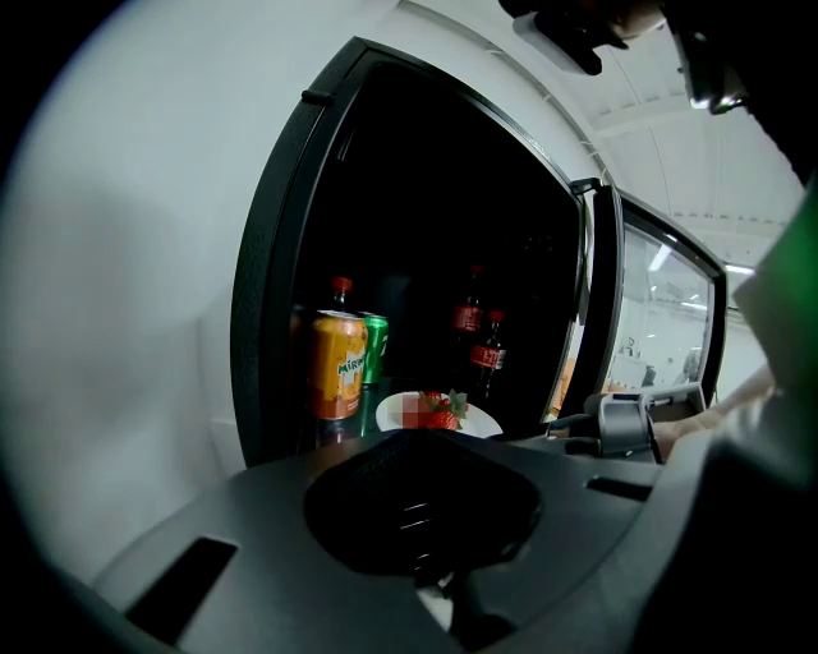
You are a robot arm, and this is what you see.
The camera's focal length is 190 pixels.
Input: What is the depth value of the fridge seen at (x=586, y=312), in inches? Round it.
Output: 9 inches
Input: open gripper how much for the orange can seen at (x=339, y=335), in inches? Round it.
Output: 2 inches
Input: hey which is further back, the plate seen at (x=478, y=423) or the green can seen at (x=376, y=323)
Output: The green can
